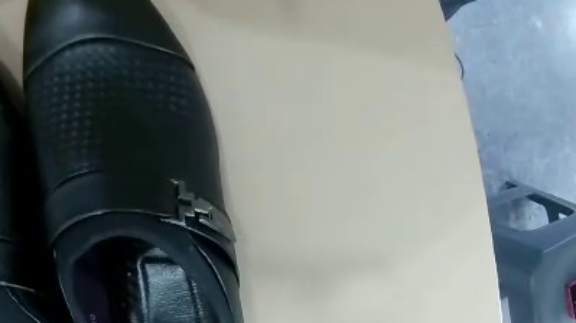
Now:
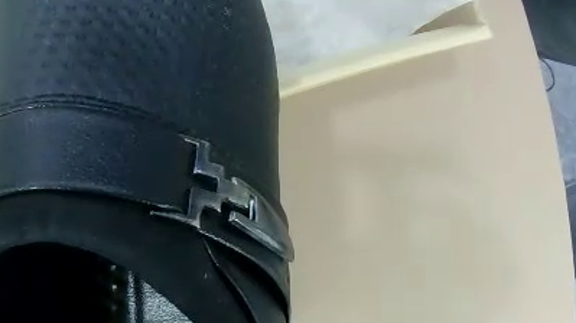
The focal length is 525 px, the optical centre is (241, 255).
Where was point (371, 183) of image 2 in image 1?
[210, 10]
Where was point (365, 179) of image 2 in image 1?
[203, 6]
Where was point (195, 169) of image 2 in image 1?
on the gripper
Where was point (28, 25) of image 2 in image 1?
moved
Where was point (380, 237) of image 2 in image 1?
[220, 73]
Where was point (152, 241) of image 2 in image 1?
on the gripper
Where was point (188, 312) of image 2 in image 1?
on the gripper
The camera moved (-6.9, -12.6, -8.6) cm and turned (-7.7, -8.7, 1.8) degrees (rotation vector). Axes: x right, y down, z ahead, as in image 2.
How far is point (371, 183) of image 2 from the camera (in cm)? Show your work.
In image 1: (210, 10)
Lens distortion: too large to triangulate
Depth by eye ~ 33.8 cm
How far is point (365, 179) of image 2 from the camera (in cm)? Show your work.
In image 1: (203, 6)
Lens distortion: too large to triangulate
Depth by eye ~ 33.8 cm
